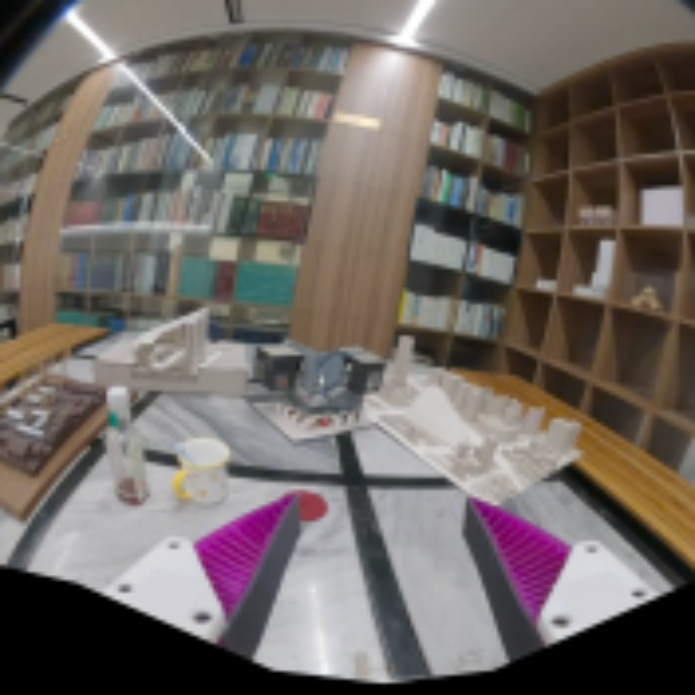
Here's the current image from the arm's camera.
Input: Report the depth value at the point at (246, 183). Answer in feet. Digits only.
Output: 7.3
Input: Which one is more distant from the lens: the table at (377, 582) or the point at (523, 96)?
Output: point at (523, 96)
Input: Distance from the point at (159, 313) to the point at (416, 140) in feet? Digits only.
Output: 7.7
